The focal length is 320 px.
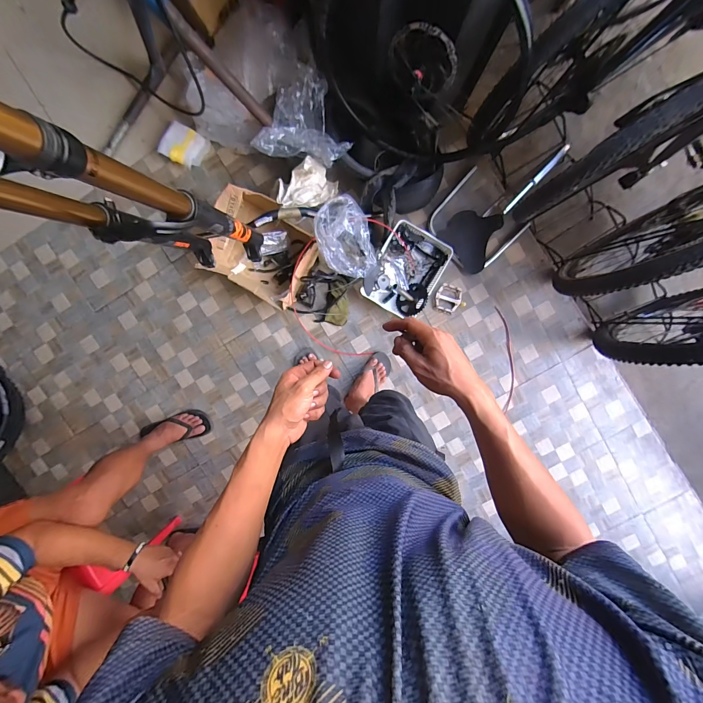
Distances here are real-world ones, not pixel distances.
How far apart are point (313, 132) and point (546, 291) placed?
3.595ft

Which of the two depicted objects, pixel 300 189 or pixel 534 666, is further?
pixel 300 189

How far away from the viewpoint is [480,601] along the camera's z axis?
8.05 inches

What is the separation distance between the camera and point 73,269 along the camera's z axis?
52.76 inches

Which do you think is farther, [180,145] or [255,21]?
[180,145]

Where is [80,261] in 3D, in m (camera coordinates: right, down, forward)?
(-1.116, -0.369, 1.322)

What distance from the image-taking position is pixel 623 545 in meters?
1.462

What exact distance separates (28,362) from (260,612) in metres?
1.818

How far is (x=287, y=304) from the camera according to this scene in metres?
1.262

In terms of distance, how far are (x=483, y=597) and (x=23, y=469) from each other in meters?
2.002

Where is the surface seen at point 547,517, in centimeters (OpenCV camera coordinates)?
(23.0, 19.5, 37.6)

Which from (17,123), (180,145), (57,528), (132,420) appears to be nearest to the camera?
(17,123)

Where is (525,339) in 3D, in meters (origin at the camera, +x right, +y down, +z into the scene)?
(0.743, -0.050, 1.374)

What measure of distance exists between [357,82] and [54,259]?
1.395 m

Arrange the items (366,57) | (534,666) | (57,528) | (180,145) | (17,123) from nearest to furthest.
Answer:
(534,666), (17,123), (57,528), (366,57), (180,145)

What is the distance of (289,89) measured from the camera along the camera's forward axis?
1.091 meters

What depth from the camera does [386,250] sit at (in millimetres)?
1296

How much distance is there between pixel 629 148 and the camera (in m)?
0.762

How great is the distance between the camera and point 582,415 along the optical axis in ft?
4.587

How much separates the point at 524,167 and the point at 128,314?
1774 mm

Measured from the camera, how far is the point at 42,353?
1.404 m

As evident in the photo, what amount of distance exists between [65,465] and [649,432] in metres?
2.582
